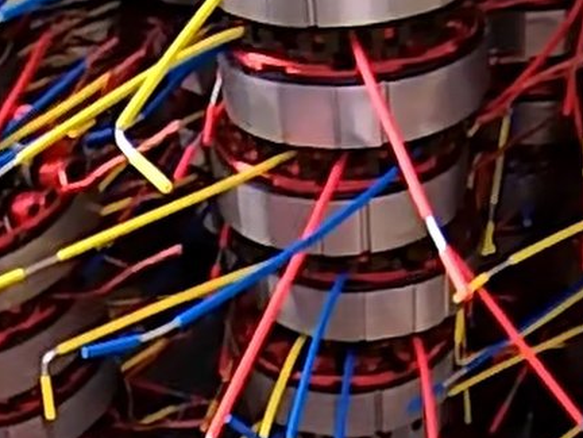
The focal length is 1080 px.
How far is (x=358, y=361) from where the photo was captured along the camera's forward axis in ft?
1.25

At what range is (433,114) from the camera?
1.129ft

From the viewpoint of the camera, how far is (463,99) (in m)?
0.35

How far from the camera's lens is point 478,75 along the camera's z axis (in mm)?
351

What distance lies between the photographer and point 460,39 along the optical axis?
33.4cm

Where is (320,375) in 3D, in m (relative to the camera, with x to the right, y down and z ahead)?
(0.010, 0.055, 0.382)

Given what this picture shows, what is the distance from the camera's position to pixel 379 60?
0.32m

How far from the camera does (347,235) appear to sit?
351mm

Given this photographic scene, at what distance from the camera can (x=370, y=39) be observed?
31.8 centimetres

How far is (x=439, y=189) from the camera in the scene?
1.194 ft
